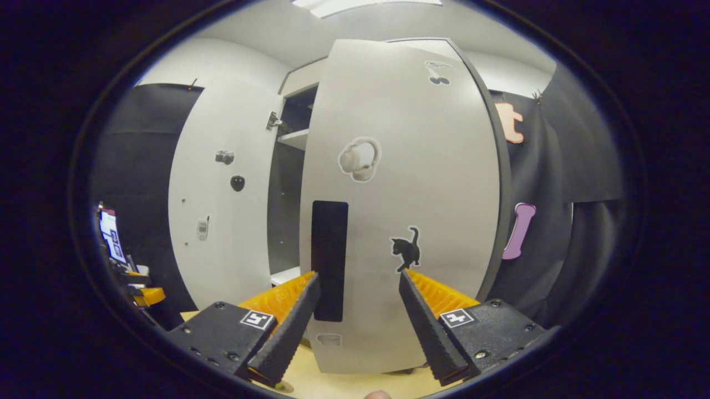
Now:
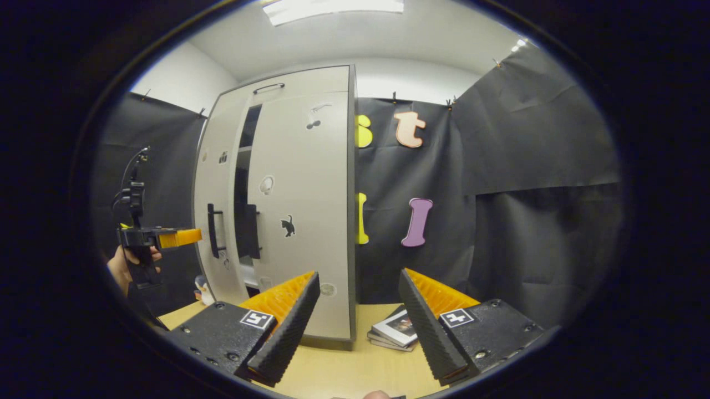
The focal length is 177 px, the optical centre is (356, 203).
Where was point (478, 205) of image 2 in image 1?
[576, 215]
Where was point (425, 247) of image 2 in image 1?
[519, 261]
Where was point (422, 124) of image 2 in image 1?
[520, 117]
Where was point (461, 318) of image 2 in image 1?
on the gripper
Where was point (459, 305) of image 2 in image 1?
on the gripper
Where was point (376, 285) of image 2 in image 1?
hidden
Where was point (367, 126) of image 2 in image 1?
hidden
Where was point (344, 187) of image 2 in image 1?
[496, 182]
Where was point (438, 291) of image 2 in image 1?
on the gripper
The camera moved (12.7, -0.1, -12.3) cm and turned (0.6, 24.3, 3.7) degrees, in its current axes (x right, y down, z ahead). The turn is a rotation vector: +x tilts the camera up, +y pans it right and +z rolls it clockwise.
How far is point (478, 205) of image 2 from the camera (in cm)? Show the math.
Same point in image 1: (576, 215)
Lens distortion: too large to triangulate
Depth by eye: about 77.8 cm
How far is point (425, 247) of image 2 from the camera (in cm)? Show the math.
Same point in image 1: (519, 261)
Lens distortion: too large to triangulate
Depth by eye: about 92.6 cm
